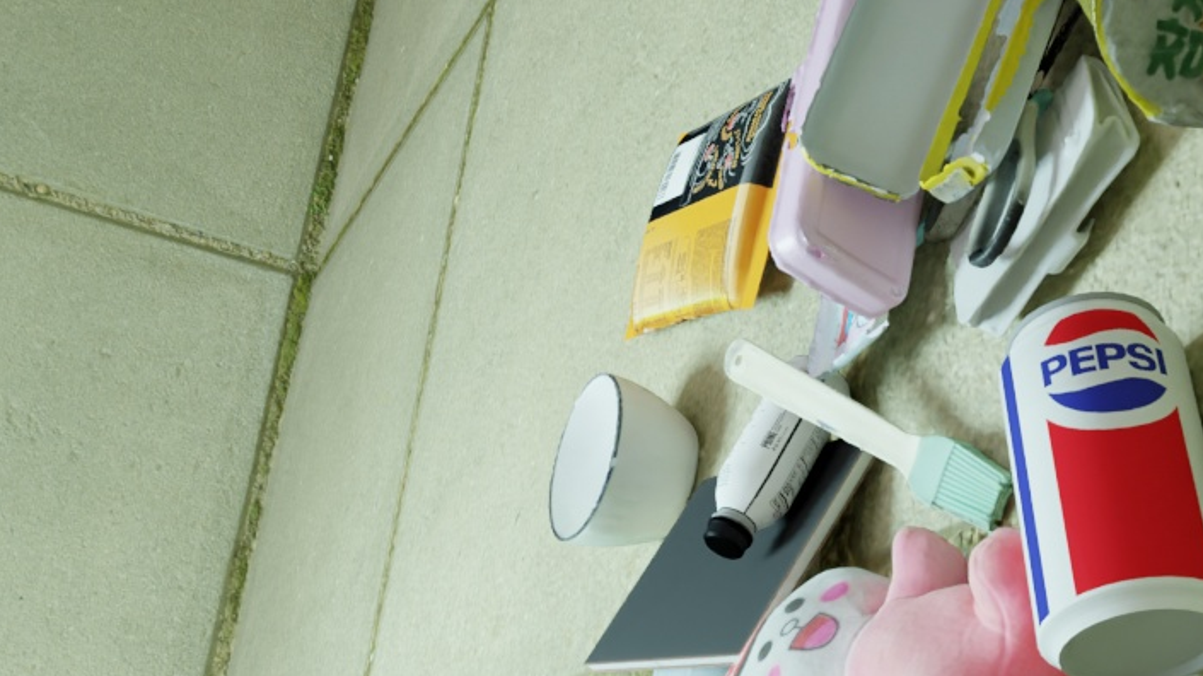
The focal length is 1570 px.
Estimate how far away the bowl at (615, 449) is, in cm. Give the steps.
Endpoints: (614, 375), (614, 547)
Real span ≈ 11.3 cm
Span in the image = 547 - 375 = 172 px
Distance = focal length × real span / span in the image = 1570 × 11.3 / 172 = 103.1 cm
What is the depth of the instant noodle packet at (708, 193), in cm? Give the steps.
Endpoints: (789, 82), (629, 336)
Real span ≈ 20.2 cm
Span in the image = √((789 - 629)² + (336 - 82)²) = 300 px
Distance = focal length × real span / span in the image = 1570 × 20.2 / 300 = 105.7 cm
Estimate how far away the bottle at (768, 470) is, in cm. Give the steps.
Endpoints: (797, 414), (717, 555)
Real span ≈ 8.4 cm
Span in the image = √((797 - 717)² + (555 - 414)²) = 162 px
Distance = focal length × real span / span in the image = 1570 × 8.4 / 162 = 81.4 cm
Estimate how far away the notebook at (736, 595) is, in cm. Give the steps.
Endpoints: (587, 666), (872, 459)
Real span ≈ 19.3 cm
Span in the image = √((872 - 587)² + (666 - 459)²) = 352 px
Distance = focal length × real span / span in the image = 1570 × 19.3 / 352 = 86.1 cm
